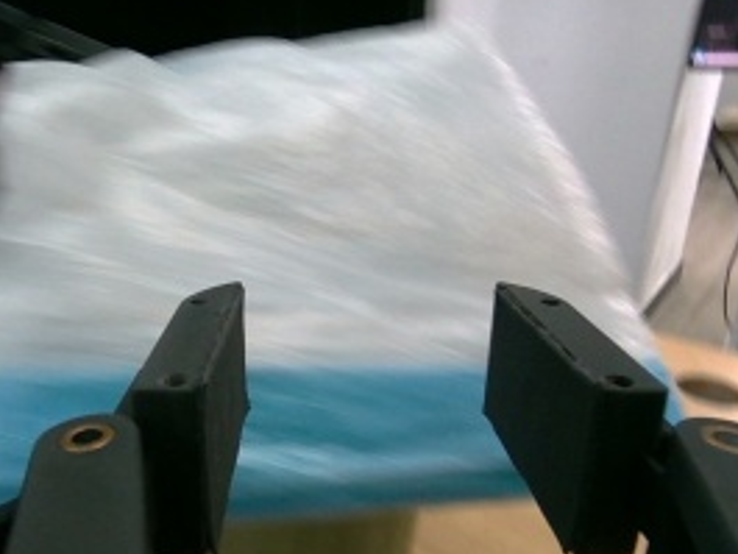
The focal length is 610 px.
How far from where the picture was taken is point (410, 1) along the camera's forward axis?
5.026 ft

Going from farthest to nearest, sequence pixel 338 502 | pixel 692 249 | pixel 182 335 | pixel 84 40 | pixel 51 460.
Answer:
pixel 692 249
pixel 84 40
pixel 338 502
pixel 182 335
pixel 51 460

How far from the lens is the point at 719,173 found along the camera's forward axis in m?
4.09

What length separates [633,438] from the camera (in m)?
0.07

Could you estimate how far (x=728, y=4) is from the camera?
63.26 inches

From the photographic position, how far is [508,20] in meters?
1.80

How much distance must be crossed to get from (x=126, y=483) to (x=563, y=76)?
6.254 ft

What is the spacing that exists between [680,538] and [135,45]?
1434mm

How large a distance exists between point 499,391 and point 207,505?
0.162ft

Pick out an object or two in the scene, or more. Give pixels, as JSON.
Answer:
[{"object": "blue hem", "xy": [355, 430]}]

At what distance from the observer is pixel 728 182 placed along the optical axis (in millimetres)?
4065

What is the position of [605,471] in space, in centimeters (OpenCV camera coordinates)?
(2.8, 2.3, 7.3)

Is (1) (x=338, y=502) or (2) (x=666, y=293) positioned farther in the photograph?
(2) (x=666, y=293)

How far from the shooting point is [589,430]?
0.07 metres

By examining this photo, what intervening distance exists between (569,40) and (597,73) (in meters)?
0.12

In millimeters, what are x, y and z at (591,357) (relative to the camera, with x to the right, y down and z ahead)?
(28, 10, 79)

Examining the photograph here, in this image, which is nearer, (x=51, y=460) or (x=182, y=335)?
(x=51, y=460)

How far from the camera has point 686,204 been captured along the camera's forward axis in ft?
7.28
